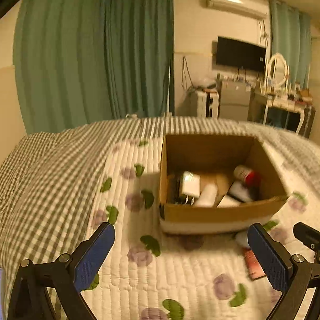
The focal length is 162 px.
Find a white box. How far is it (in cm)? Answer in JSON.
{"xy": [191, 183], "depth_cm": 33.4}
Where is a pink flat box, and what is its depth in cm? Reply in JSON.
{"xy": [253, 263], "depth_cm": 24.1}
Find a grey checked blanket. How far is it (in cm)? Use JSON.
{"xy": [42, 176], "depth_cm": 29.0}
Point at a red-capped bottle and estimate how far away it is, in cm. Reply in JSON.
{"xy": [247, 175], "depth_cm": 33.1}
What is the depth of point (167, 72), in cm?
186.6
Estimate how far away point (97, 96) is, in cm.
154.7
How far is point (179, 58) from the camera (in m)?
1.71
